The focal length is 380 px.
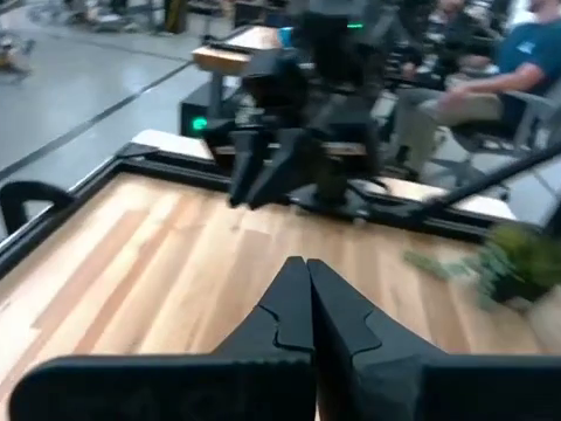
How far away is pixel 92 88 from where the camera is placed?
3.734 metres

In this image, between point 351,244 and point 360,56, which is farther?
point 351,244

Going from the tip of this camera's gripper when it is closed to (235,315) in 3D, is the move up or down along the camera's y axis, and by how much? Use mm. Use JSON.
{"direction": "down", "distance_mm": 100}

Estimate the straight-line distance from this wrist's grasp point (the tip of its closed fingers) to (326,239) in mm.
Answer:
483

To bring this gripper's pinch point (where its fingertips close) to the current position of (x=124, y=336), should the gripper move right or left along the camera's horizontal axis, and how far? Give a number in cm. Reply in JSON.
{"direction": "left", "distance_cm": 17.0}

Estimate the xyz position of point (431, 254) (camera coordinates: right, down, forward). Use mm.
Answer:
(237, 69, 595)

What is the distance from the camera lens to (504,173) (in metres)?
0.571

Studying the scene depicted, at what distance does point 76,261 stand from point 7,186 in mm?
161

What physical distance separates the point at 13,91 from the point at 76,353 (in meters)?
3.946

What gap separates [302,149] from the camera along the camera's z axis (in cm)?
34.1

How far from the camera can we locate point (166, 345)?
1.262 ft

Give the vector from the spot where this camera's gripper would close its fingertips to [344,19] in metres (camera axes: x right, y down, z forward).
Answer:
(0.050, -0.195, 0.239)

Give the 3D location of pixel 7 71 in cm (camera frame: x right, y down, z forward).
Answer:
(-273.1, -138.6, 371.8)

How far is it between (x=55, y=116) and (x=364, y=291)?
335.9cm

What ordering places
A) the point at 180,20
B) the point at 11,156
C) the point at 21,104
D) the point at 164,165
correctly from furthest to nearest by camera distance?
1. the point at 180,20
2. the point at 21,104
3. the point at 11,156
4. the point at 164,165

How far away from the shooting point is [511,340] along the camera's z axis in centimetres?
46.3

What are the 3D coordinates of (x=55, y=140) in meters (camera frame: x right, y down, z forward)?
(-1.643, -0.508, 2.725)

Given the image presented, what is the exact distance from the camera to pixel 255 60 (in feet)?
1.180

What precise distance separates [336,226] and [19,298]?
43.9 cm

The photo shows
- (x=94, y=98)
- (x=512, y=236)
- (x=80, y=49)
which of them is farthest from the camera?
(x=80, y=49)

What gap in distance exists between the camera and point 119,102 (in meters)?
3.560

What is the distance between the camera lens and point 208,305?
1.440 ft

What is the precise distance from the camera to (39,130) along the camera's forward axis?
9.293 feet

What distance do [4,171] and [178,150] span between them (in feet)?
7.101

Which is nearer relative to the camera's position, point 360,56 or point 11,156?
point 360,56

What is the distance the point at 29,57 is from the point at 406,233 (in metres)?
5.051

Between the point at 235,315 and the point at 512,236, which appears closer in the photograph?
the point at 235,315
